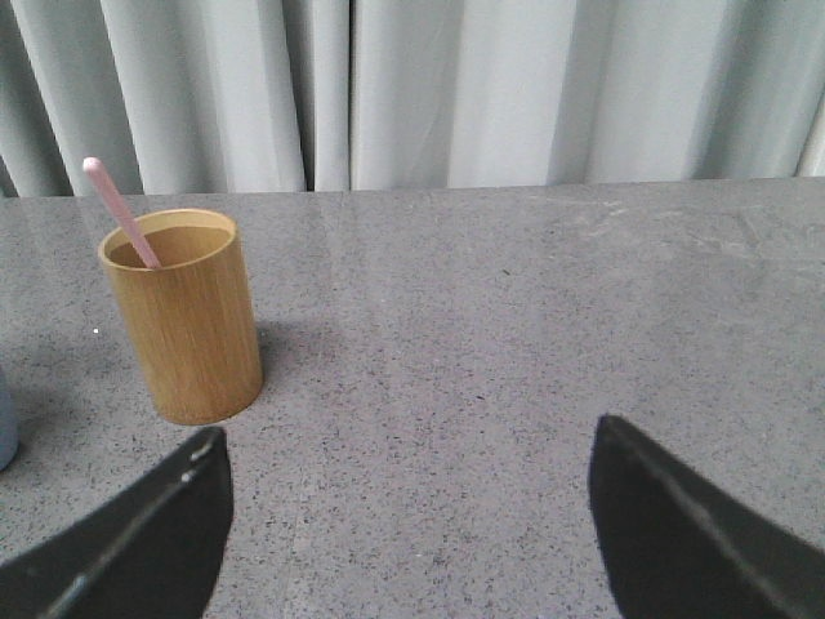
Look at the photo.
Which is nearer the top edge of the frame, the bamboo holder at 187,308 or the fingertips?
the bamboo holder at 187,308
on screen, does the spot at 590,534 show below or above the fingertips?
below
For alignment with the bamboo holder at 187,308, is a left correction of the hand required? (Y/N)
Y
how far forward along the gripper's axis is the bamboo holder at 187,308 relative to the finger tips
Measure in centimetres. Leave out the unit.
26
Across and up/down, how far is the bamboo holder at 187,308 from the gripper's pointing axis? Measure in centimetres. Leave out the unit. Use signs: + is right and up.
[-14, -7]
